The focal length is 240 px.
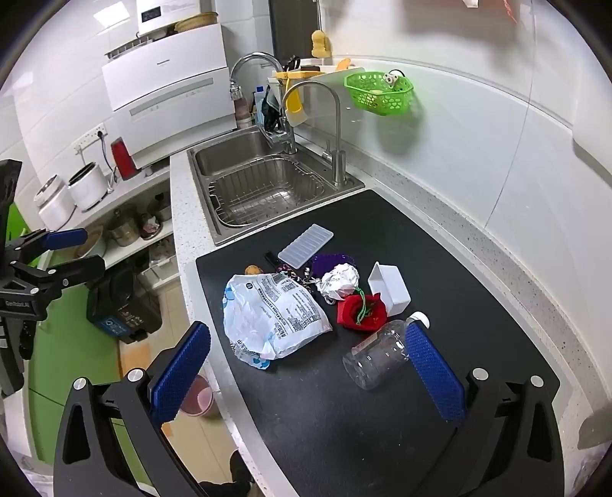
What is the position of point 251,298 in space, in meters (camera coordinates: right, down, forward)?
(-0.082, 0.057, 0.328)

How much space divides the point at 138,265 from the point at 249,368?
4.732 feet

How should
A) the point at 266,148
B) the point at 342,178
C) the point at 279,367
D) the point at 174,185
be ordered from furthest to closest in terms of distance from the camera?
1. the point at 266,148
2. the point at 174,185
3. the point at 342,178
4. the point at 279,367

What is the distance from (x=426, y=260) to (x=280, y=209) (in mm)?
522

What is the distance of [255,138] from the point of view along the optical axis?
995 mm

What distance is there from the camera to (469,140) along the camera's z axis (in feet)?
1.029

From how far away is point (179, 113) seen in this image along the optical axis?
77.3 cm

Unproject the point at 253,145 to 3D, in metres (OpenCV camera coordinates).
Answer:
(-0.266, -0.553, 1.027)

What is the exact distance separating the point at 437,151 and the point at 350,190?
9.49 inches

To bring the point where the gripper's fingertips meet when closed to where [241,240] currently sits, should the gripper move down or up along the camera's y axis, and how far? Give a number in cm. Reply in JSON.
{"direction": "up", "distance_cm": 7.5}

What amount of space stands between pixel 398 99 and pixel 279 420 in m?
0.560

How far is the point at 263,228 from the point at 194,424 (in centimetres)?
108.6

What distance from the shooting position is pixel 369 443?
0.221m

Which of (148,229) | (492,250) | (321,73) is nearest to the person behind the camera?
(492,250)

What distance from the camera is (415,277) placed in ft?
1.267

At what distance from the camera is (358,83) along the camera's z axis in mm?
415

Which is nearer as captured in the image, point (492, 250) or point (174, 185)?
point (492, 250)

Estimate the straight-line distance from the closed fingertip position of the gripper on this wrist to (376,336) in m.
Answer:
0.177

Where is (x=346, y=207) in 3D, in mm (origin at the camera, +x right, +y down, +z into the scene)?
(88, -119, 524)

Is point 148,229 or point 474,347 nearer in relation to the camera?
point 474,347

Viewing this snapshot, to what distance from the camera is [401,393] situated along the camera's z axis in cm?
26.2

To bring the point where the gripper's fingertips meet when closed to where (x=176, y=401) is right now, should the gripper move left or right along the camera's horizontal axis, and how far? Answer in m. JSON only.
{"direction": "left", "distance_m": 0.053}

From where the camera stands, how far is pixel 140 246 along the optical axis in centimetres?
112.0

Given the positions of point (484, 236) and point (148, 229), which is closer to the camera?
point (484, 236)

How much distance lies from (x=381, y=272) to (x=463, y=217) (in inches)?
9.43

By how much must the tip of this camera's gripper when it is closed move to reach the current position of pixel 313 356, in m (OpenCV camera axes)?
(0.006, 0.101, 0.182)

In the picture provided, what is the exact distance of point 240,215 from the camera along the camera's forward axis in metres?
0.767
